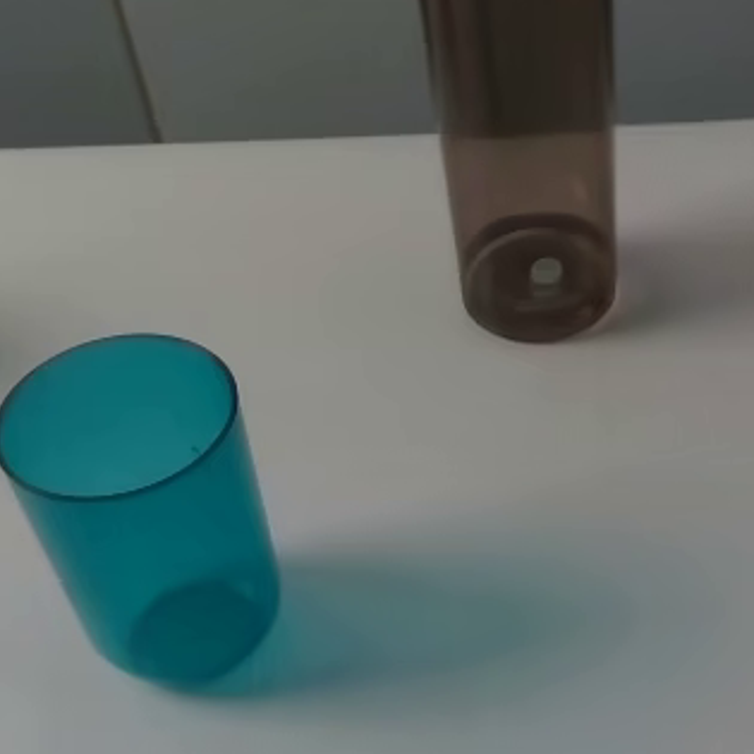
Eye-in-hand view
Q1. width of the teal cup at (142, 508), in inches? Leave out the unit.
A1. 2.4

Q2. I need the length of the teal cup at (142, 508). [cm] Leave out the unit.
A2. 10.6

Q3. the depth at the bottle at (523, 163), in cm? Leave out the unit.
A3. 49.5

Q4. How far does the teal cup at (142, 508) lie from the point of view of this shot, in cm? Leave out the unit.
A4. 39.2

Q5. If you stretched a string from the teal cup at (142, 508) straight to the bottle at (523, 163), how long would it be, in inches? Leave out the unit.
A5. 7.5

